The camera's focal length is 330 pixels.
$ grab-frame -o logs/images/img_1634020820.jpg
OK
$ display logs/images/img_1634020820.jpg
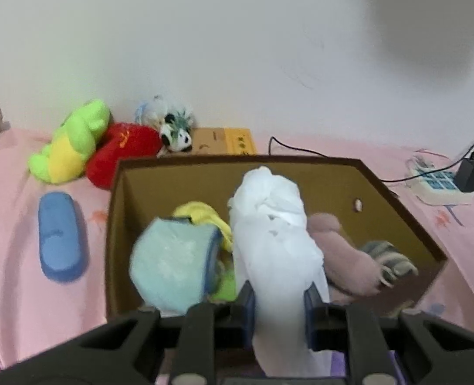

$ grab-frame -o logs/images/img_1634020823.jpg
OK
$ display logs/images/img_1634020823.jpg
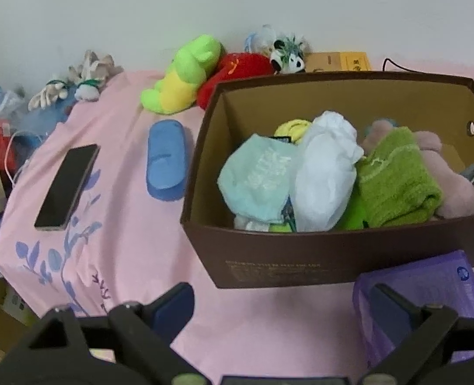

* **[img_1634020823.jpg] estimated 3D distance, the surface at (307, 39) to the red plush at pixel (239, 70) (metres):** 0.179
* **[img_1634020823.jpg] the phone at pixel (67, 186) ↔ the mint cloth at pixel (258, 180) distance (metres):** 0.360
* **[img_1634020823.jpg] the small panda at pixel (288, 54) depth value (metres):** 0.530
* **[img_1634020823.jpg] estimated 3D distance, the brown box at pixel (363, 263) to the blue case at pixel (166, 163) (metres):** 0.289
